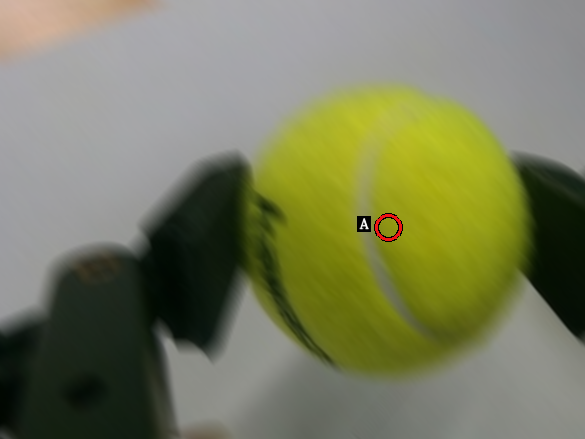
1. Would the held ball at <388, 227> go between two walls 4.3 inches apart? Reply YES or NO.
YES
